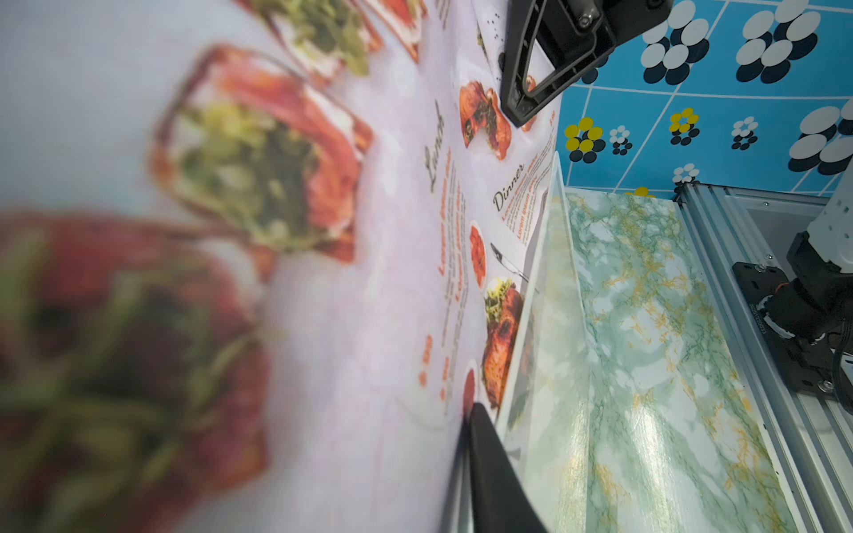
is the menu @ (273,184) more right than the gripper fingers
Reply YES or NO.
NO

